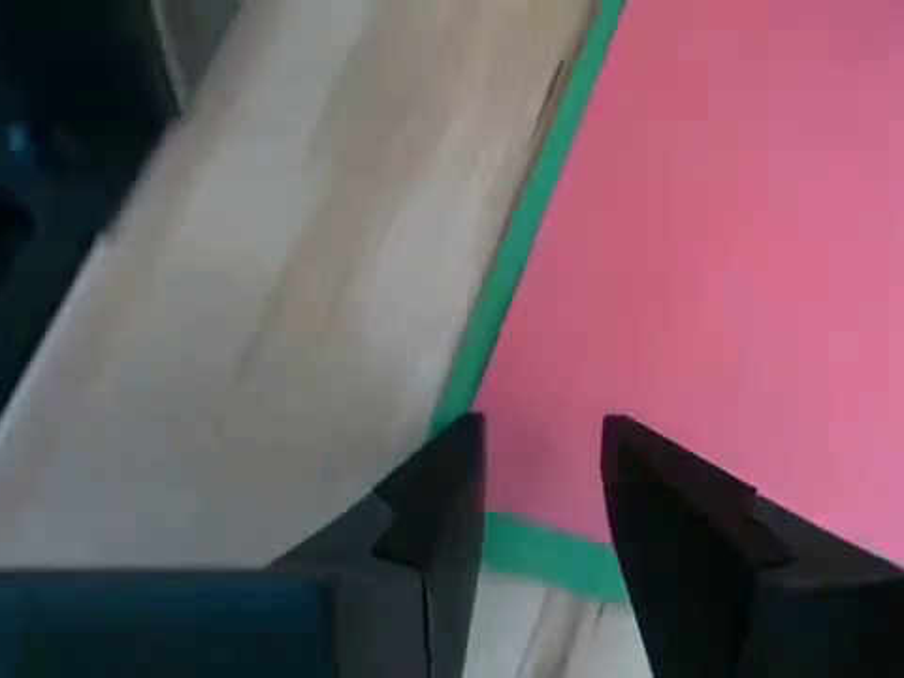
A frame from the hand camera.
Is the closest approach of the TCP's axis to the pink sheet near [808, 290] within 1 inch? Format: JSON
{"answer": false}
If the end effector travels 0.9 inches straight along where it's pointed, does it stop short of the pink sheet near [808, 290]? Format: JSON
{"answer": true}
